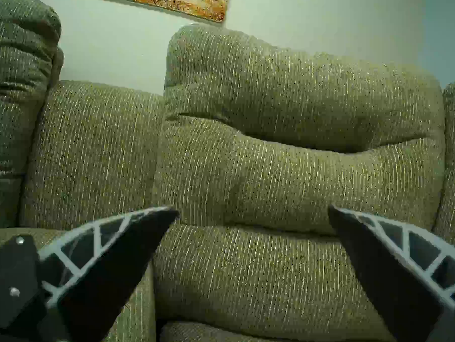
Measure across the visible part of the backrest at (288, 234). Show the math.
True size ≈ 60.4 cm
Edges: (274, 336), (313, 56)
Size in pixels = √((313 − 274)² + (336 − 56)²) = 283 px
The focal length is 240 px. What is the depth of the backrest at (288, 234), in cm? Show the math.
Distance = focal length × true size ÷ size in pixels = 240 × 60.4 ÷ 283 = 51.2 cm
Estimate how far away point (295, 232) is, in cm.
52.0
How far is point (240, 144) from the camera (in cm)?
52.8
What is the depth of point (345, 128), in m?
0.554
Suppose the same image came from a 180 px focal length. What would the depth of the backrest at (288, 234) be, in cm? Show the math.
Distance = focal length × true size ÷ size in pixels = 180 × 60.4 ÷ 283 = 38.4 cm
